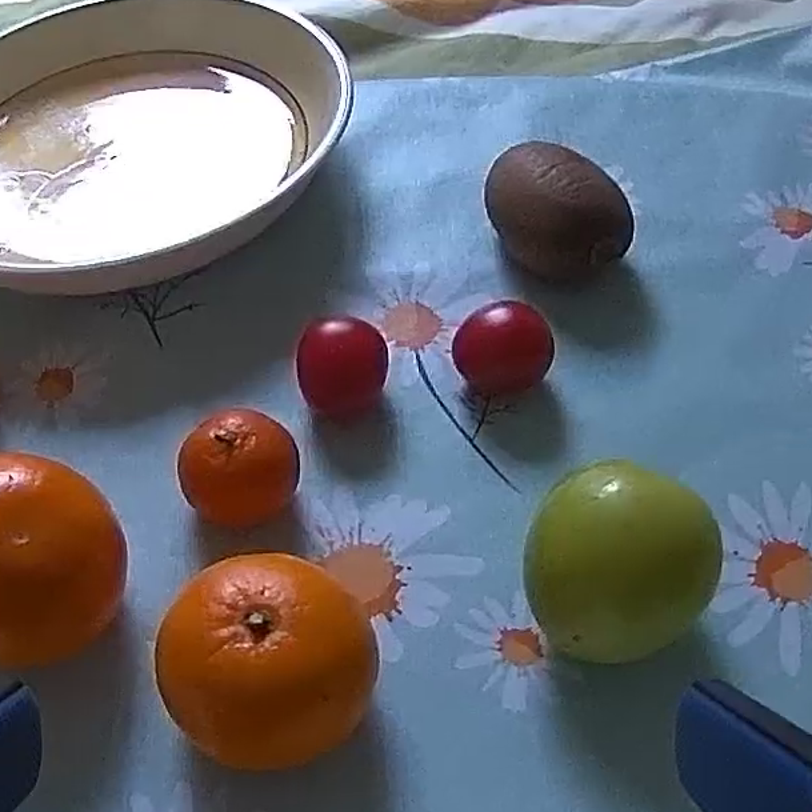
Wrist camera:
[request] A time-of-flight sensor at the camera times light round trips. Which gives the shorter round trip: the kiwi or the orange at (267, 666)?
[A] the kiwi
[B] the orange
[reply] [B] the orange
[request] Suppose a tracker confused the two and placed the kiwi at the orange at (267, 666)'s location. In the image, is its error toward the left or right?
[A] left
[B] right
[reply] [A] left
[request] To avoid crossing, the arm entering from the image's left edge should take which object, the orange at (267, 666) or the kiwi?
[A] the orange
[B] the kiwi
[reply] [A] the orange
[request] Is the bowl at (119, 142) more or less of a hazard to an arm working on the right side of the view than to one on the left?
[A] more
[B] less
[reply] [B] less
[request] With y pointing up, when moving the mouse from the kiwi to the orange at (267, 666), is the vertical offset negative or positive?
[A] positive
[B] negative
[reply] [B] negative
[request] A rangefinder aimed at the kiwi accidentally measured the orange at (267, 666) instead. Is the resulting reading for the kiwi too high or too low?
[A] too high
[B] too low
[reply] [B] too low
